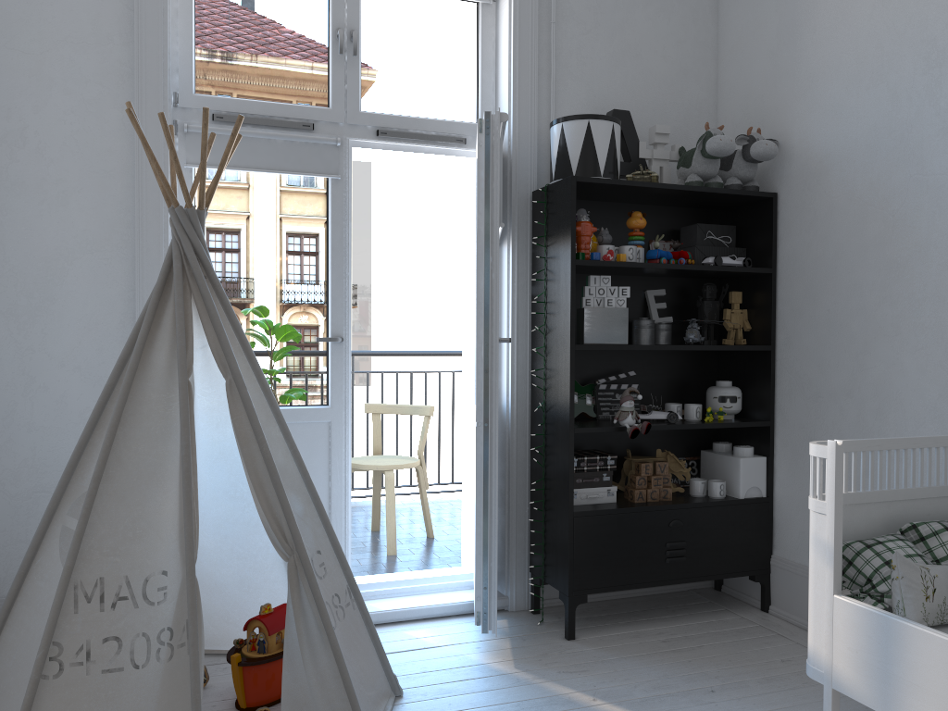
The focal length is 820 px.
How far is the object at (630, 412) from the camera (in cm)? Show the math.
Endpoints: (625, 389), (646, 434)
True size ≈ 18.5 cm
Apparent size = √((646 - 625)² + (434 - 389)²) = 50 px
Depth = focal length × true size / apparent size = 820 × 18.5 / 50 = 303.4 cm
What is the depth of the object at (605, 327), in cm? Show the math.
Endpoints: (583, 325), (628, 325)
True size ≈ 17.0 cm
Apparent size = 628 - 583 = 45 px
Depth = focal length × true size / apparent size = 820 × 17.0 / 45 = 309.8 cm
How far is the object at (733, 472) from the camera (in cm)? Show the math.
Endpoints: (700, 472), (766, 472)
True size ≈ 27.1 cm
Apparent size = 766 - 700 = 66 px
Depth = focal length × true size / apparent size = 820 × 27.1 / 66 = 336.7 cm
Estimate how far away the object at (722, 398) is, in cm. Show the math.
Endpoints: (723, 380), (723, 421)
True size ≈ 16.7 cm
Apparent size = 421 - 380 = 41 px
Depth = focal length × true size / apparent size = 820 × 16.7 / 41 = 334.0 cm
